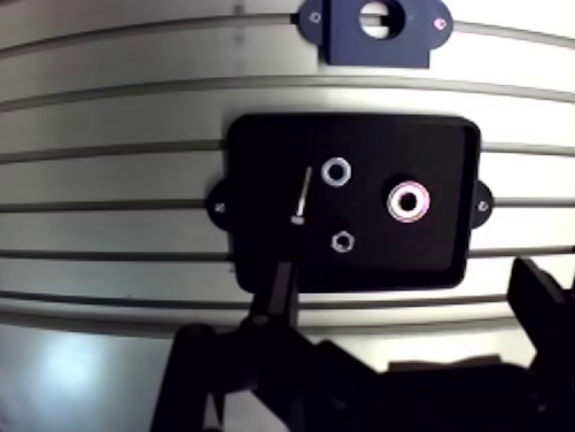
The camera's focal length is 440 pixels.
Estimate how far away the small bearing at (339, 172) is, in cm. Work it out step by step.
True size ≈ 2.4 cm
Opposite edges: (321, 172), (351, 172)
Size in pixels = 351 - 321 = 30 px
Depth = focal length × true size / size in pixels = 440 × 2.4 / 30 = 35.2 cm
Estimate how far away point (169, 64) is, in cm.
31.9
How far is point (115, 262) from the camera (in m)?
0.378
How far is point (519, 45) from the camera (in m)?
0.326
